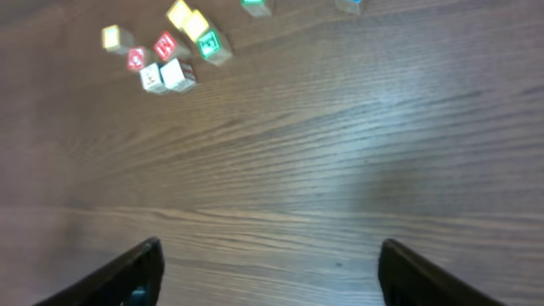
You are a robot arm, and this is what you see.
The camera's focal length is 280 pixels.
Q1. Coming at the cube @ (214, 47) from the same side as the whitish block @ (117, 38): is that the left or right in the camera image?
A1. Left

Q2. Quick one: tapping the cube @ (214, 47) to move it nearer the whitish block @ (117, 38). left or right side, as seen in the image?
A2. Right

